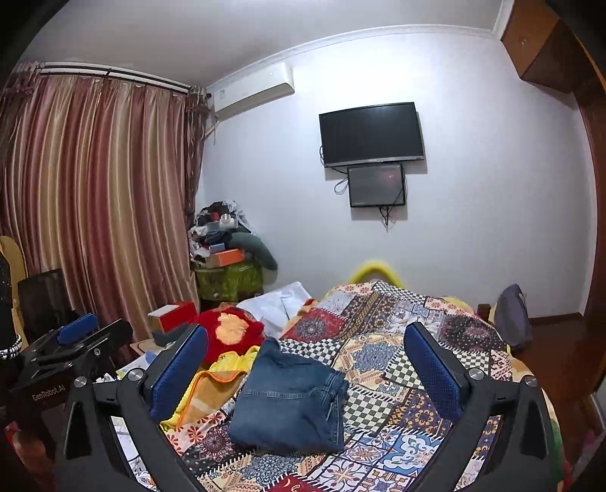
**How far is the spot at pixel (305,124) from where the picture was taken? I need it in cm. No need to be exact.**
170

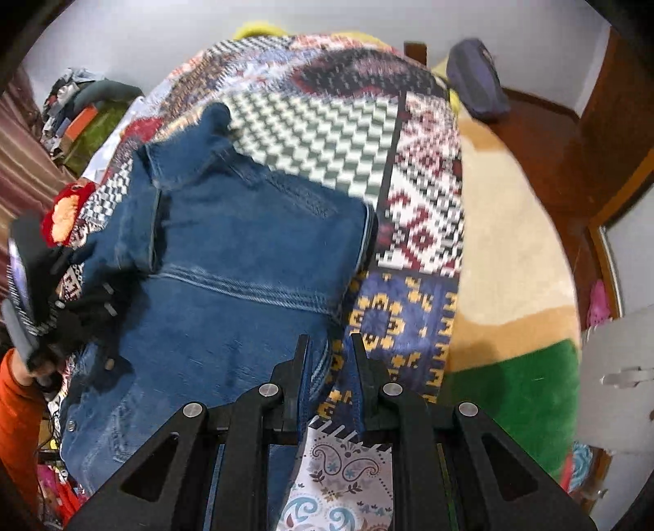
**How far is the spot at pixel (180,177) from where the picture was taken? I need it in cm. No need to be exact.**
24

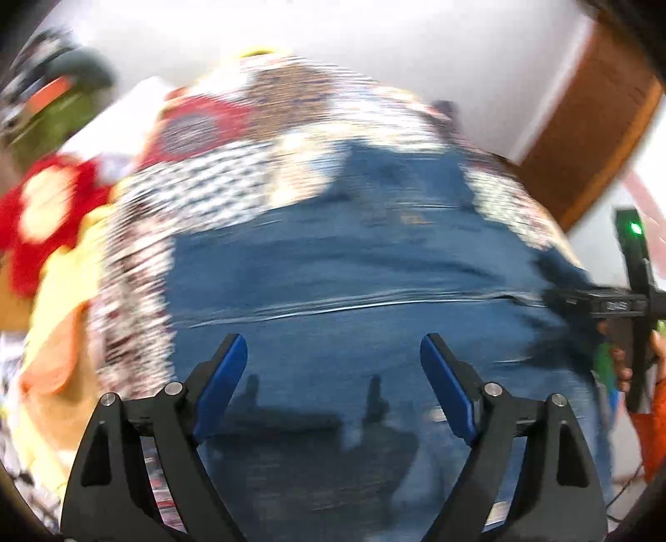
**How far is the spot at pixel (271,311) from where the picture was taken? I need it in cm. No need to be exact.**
21

